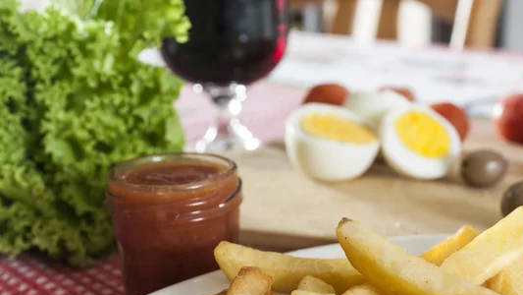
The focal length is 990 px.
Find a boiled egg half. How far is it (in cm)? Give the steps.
Pixel: (330, 143)
Edge pixels: (287, 127), (375, 157)
Size in pixels = sqrt((375 - 287)**2 + (157 - 127)**2) = 93 px
Real size ~ 5.0 cm
Depth = focal length * real size / size in pixels = 990 * 5.0 / 93 = 53.2 cm
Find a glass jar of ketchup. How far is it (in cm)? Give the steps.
Pixel: (172, 216)
Edge pixels: (125, 289), (215, 155)
Size in pixels = sqrt((215 - 125)**2 + (289 - 155)**2) = 161 px
Real size ~ 6.7 cm
Depth = focal length * real size / size in pixels = 990 * 6.7 / 161 = 41.2 cm
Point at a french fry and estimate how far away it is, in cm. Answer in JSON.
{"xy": [441, 289], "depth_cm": 34.4}
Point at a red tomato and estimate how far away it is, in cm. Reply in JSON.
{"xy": [522, 119], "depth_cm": 60.4}
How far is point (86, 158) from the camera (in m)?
0.438
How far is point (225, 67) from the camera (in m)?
0.567
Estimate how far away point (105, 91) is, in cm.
43.4
